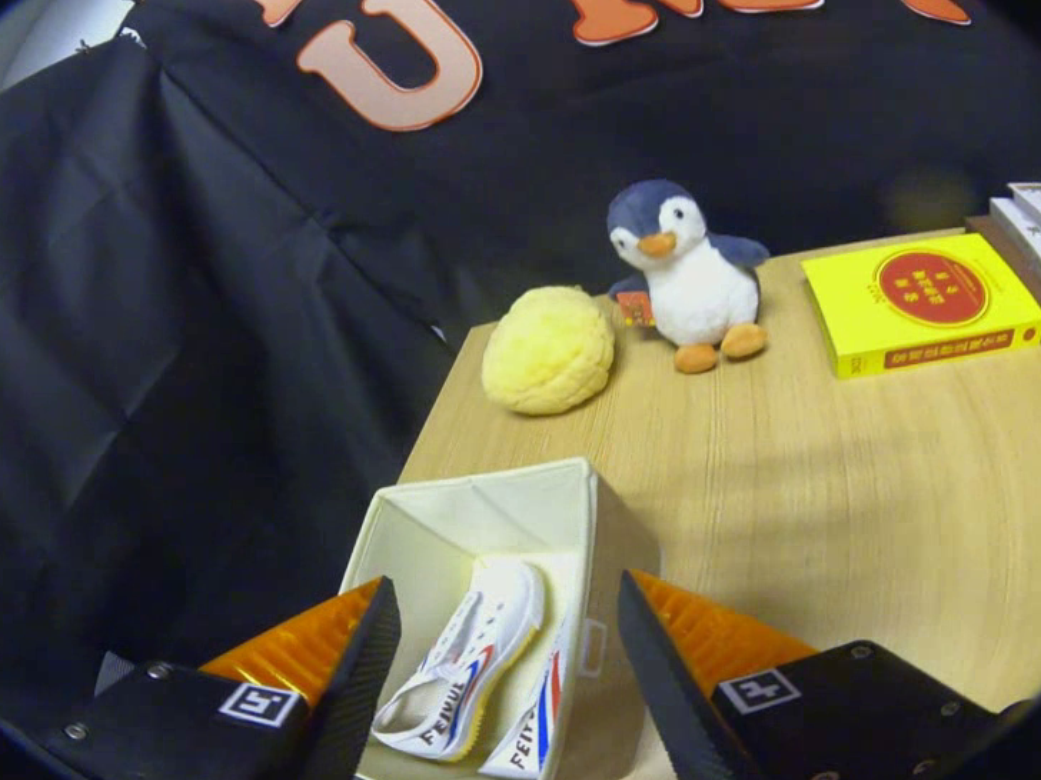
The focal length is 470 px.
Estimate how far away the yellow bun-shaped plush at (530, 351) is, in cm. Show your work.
True size ≈ 16.7 cm
Edges: (482, 351), (615, 351)
Apparent size = 615 - 482 = 133 px
Depth = focal length × true size / apparent size = 470 × 16.7 / 133 = 59.0 cm
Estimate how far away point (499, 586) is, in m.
0.411
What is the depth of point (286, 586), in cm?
95.4
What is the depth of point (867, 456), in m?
0.324
